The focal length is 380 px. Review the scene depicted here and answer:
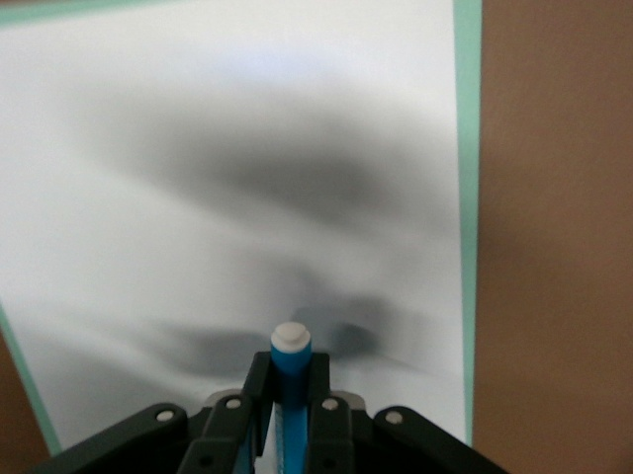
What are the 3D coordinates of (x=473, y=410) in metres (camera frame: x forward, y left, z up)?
(0.192, -0.078, -0.087)

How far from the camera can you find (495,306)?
0.175 metres

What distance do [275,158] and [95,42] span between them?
79mm

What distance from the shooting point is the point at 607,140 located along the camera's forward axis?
0.502 feet

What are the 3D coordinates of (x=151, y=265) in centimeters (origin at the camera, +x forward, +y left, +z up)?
(16.9, 7.4, -1.2)

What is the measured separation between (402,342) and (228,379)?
0.281ft

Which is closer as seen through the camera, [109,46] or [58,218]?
[109,46]

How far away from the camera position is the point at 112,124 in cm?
15.1

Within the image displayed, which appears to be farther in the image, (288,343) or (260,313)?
(260,313)

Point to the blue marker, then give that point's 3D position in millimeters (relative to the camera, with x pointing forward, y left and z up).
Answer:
[292,368], at (142, 10, -48)

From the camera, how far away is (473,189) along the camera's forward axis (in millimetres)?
158

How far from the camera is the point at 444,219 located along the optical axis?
16.2cm

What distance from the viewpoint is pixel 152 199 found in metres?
0.160

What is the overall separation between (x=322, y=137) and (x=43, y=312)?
6.00 inches

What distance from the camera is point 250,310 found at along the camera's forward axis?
17.5cm

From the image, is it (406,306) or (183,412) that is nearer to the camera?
(183,412)

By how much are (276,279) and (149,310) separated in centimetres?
6.1

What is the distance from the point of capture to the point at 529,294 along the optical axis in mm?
173
